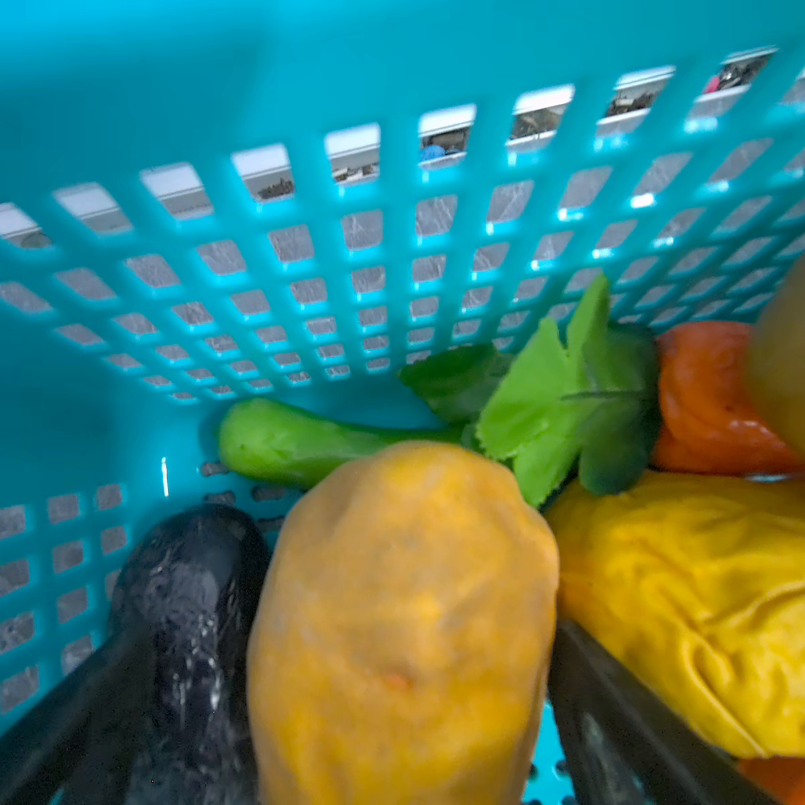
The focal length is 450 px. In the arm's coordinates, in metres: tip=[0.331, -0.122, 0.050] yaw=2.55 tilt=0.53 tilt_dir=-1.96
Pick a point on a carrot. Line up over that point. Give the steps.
Carrot: pixel (716, 437)
Spot straight below the gripper: (344, 645)
Gap right in the image ≈ 0.077 m
Gap up in the image ≈ 0.040 m
Image right, in the arm's axes = (cos(yaw), sin(yaw)) = (cos(2.55), sin(2.55)) = (-0.830, 0.558)
Image up, in the arm's axes = (-sin(yaw), cos(yaw)) = (-0.558, -0.830)
Move = gap right × image right + gap up × image up = 0.077 × (-0.830, 0.558) + 0.040 × (-0.558, -0.830) = (-0.086, 0.010) m
Target = tip + move = (0.331, -0.122) + (-0.086, 0.010) = (0.245, -0.112) m
Distance to move = √((-0.086)² + 0.010²) = 0.087 m
Lined up before moving (within 0.02 m)? 0.087 ≥ 0.02, so no
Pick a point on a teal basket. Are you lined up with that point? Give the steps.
Teal basket: pixel (54, 225)
Spot straight below the gripper: (344, 645)
Gap right in the image ≈ -0.030 m
Gap up in the image ≈ 0.066 m
Image right, in the arm's axes = (cos(yaw), sin(yaw)) = (cos(2.55), sin(2.55)) = (-0.830, 0.558)
Image up, in the arm's axes = (-sin(yaw), cos(yaw)) = (-0.558, -0.830)
Move = gap right × image right + gap up × image up = -0.030 × (-0.830, 0.558) + 0.066 × (-0.558, -0.830) = (-0.012, -0.072) m
Target = tip + move = (0.331, -0.122) + (-0.012, -0.072) = (0.319, -0.194) m
Distance to move = √((-0.012)² + (-0.072)²) = 0.073 m
Lined up (within 0.02 m)? 0.073 ≥ 0.02, so no
